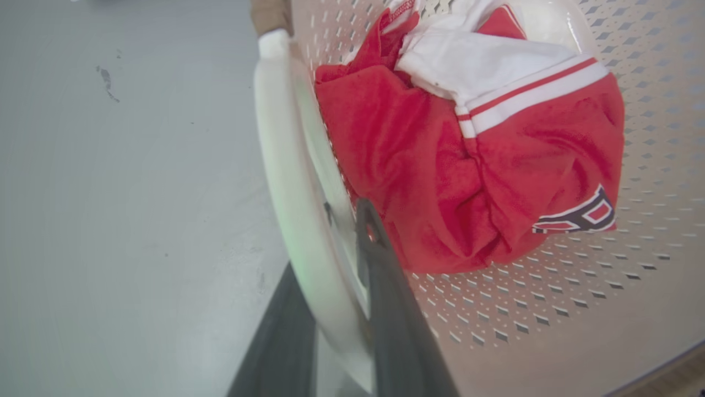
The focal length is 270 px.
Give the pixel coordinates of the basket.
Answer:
(551, 309)

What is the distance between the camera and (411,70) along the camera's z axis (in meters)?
0.20

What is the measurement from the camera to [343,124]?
18.8 centimetres

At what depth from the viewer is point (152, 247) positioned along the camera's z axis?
0.27m
